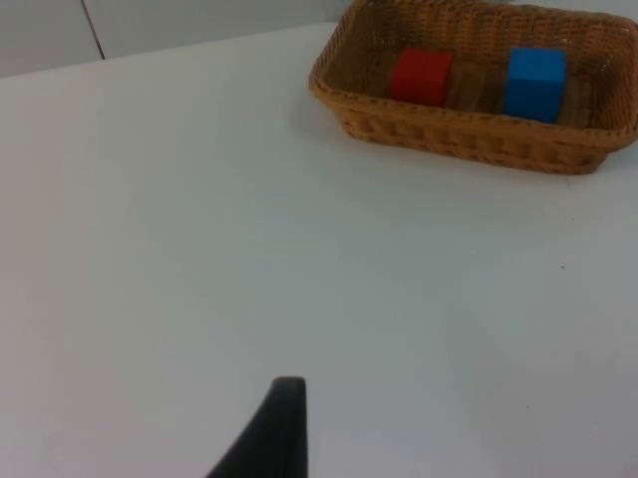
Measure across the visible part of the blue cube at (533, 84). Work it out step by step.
Actual span ≈ 4.9 cm
Endpoints: (508, 82), (564, 87)
Span in the image = √((564 − 508)² + (87 − 82)²) = 56 px
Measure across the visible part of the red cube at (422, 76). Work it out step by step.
Actual span ≈ 5.2 cm
Endpoints: (393, 72), (449, 80)
Span in the image = √((449 − 393)² + (80 − 72)²) = 57 px
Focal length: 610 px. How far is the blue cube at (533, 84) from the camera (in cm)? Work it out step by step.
Depth = focal length × actual span / span in the image = 610 × 4.9 / 56 = 53.4 cm
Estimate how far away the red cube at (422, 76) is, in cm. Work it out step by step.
Depth = focal length × actual span / span in the image = 610 × 5.2 / 57 = 55.6 cm
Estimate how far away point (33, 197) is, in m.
0.58
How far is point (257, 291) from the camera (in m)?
0.49
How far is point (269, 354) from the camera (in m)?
0.46
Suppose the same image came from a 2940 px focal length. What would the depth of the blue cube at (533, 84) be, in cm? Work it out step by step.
Depth = focal length × actual span / span in the image = 2940 × 4.9 / 56 = 257.3 cm
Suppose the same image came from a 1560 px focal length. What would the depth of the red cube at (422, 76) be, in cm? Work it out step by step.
Depth = focal length × actual span / span in the image = 1560 × 5.2 / 57 = 142.3 cm
